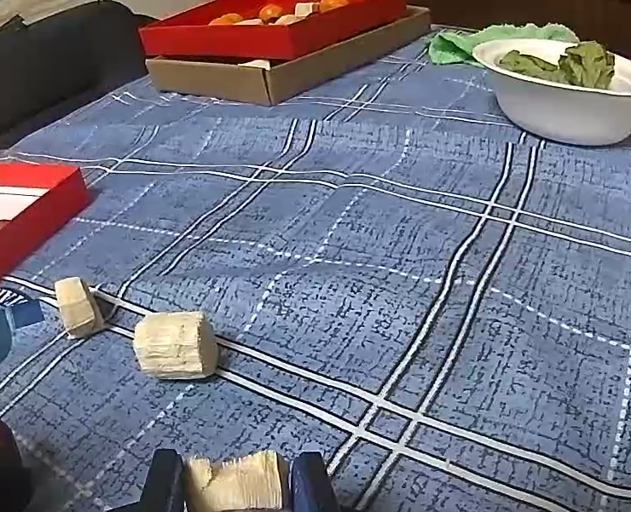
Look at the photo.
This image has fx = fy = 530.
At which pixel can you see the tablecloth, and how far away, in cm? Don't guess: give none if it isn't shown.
column 497, row 317, 20.5 centimeters

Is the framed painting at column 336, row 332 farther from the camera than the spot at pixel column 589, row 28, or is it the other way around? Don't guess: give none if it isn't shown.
none

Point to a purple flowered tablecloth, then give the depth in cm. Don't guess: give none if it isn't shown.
none

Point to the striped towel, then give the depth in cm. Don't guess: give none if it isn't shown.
none

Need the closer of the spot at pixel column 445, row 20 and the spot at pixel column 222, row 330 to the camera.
The spot at pixel column 222, row 330

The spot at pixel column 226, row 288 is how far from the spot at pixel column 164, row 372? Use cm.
Approximately 6.0 centimeters

